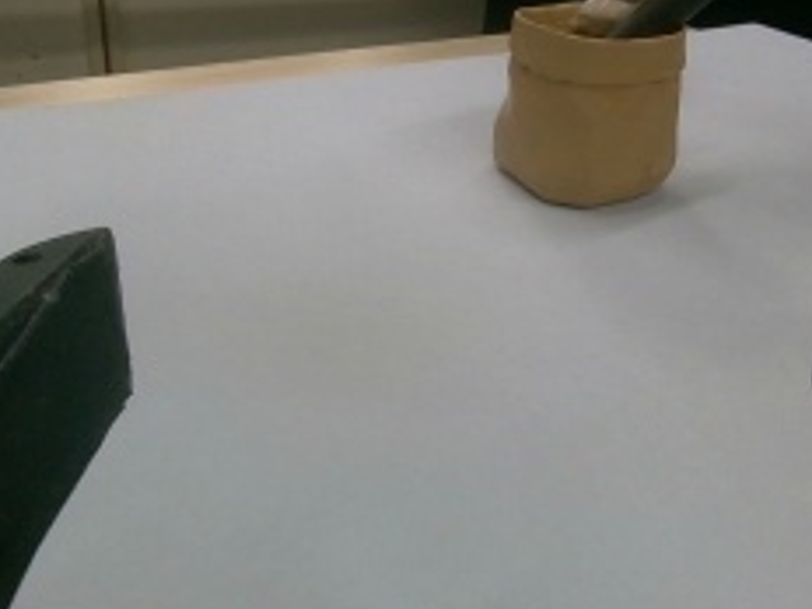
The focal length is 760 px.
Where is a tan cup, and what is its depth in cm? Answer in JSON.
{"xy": [589, 113], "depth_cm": 31.9}
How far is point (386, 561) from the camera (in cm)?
17.9
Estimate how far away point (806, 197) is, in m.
0.372
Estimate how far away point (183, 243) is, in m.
0.292
